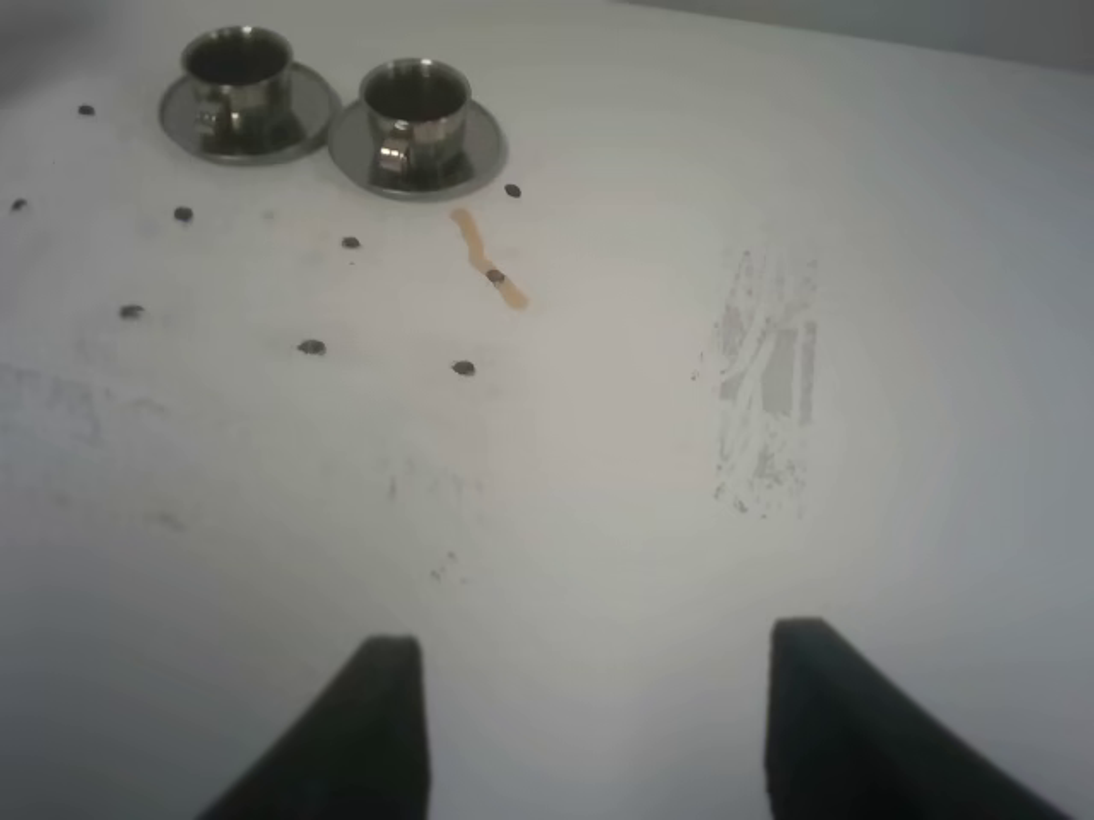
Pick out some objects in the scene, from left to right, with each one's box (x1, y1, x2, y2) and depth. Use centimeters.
- metal saucer: [161, 63, 340, 166], 60.2 cm
- metal cup: [181, 26, 294, 137], 58.3 cm
- metal saucer: [328, 101, 508, 202], 58.3 cm
- metal cup: [361, 58, 472, 176], 58.4 cm

